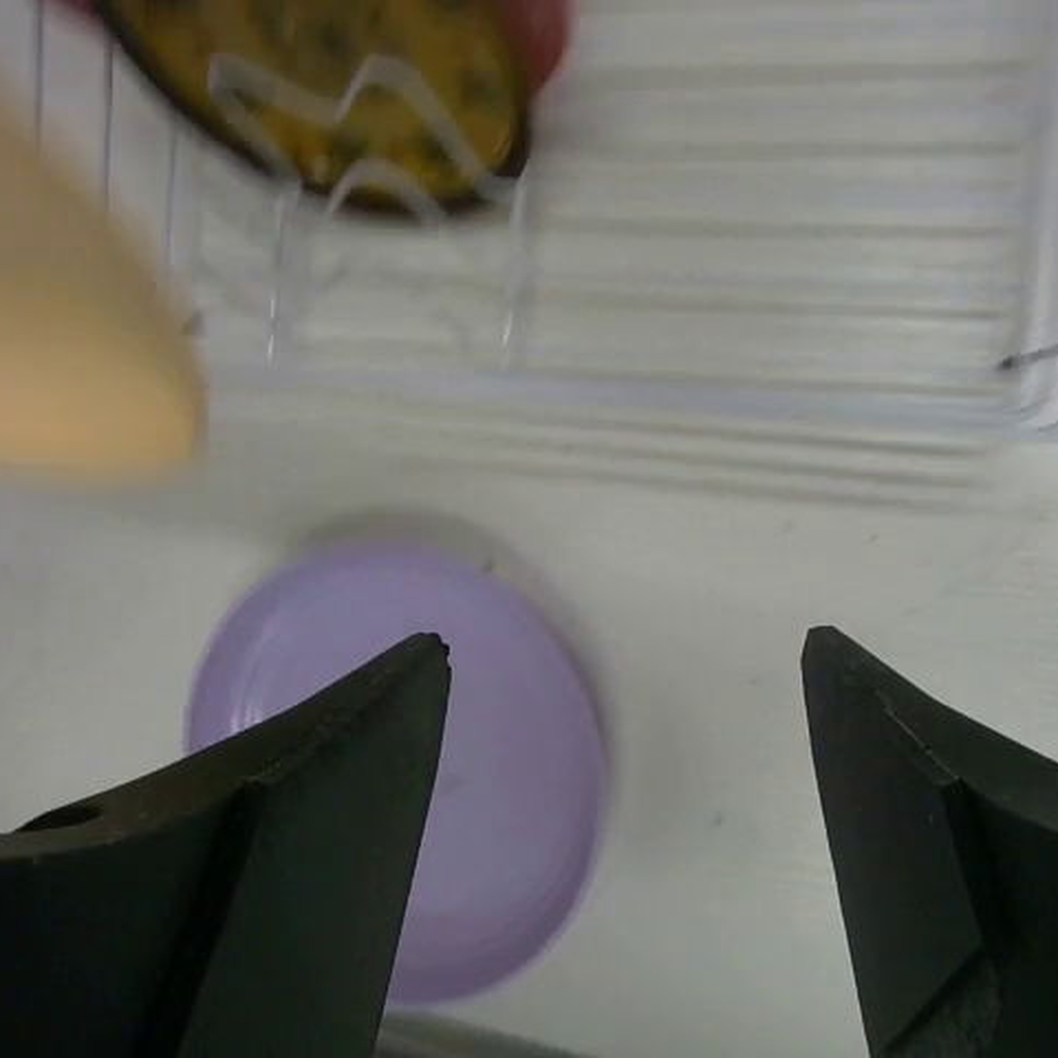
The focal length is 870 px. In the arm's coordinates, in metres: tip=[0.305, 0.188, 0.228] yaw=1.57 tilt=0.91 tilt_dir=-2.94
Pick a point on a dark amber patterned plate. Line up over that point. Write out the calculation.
Dark amber patterned plate: pixel (441, 131)
Spot straight below the gripper: (770, 590)
Error right in the image: about -0.116 m
Error up in the image: about 0.176 m
Image right, in the arm's axes = (cos(yaw), sin(yaw)) = (cos(1.57), sin(1.57)) = (0.001, 1.000)
Image up, in the arm's axes = (-sin(yaw), cos(yaw)) = (-1.000, 0.001)
Move = error right * image right + error up * image up = -0.116 * (0.001, 1.000) + 0.176 * (-1.000, 0.001) = (-0.176, -0.116) m
Goal = tip + move = (0.305, 0.188) + (-0.176, -0.116) = (0.129, 0.072) m
Distance to move = sqrt((-0.176)^2 + (-0.116)^2) = 0.211 m
Lined up to begin with (within 0.02 m)? 0.211 >= 0.02, so no
